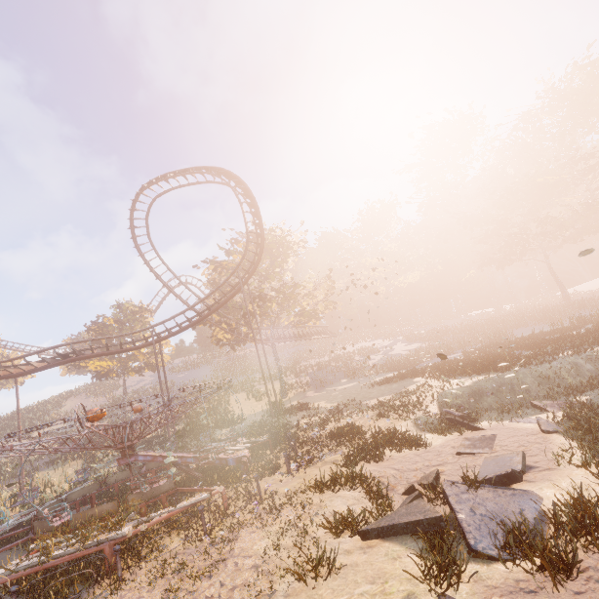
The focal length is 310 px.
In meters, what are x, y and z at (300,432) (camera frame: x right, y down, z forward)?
(0.07, 7.70, 18.03)

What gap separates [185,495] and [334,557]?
810 centimetres

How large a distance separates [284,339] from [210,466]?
24823 mm

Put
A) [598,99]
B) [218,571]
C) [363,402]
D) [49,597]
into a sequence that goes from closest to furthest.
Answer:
[218,571], [49,597], [363,402], [598,99]

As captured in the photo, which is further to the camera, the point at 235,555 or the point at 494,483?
the point at 494,483

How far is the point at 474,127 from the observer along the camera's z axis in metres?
59.5

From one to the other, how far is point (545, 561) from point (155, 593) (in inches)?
275

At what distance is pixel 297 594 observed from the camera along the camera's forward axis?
5.61 m

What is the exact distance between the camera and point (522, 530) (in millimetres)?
5224

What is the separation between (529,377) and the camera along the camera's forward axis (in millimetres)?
14002

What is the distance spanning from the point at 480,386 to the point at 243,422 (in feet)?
63.1

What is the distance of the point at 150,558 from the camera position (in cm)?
771

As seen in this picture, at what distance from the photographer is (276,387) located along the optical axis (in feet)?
134

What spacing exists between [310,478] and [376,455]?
2491 mm

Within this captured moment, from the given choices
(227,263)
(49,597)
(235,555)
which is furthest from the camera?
(227,263)

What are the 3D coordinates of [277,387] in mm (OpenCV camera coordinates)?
(-2899, 11542, 40718)

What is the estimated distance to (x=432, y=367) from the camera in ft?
82.2

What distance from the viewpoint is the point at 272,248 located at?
3647 cm

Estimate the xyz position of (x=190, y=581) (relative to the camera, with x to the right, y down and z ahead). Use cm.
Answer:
(-221, 573, 631)

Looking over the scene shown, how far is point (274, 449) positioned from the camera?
16.2 meters

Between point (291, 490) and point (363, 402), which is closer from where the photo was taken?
point (291, 490)

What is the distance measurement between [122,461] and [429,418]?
527 inches

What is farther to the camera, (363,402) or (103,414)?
(363,402)
